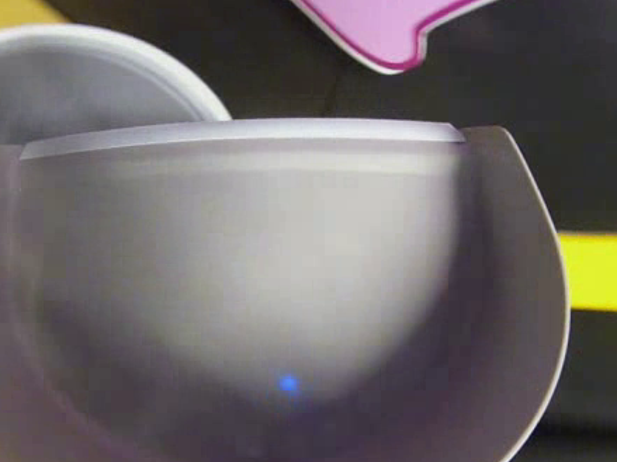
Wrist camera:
> camera to the surface at [170, 266] distance pls
0.149 m
> What's the distance to the surface at [90, 188] from the camera position?
0.153 m
> The surface at [602, 431] and the surface at [35, 316]: which is further from the camera?
the surface at [602, 431]
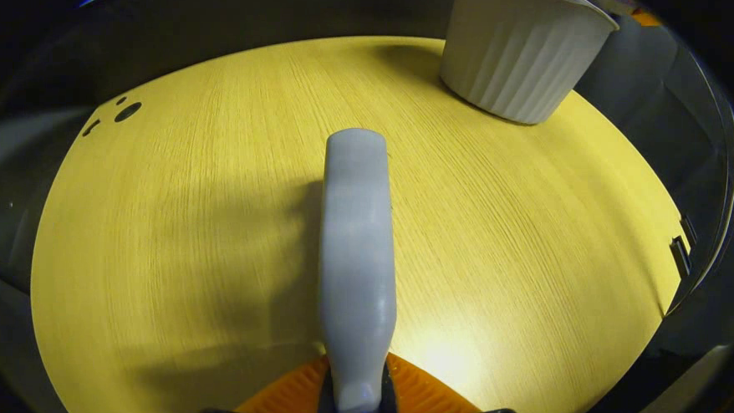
> camera to the yellow wooden desktop at [176, 262] distance pls
0.165 m
> What's the distance to the small broom at [357, 262] from the camera position?
0.113 m
> The surface at [248, 273] and the surface at [500, 145]: which is further from the camera?
the surface at [500, 145]
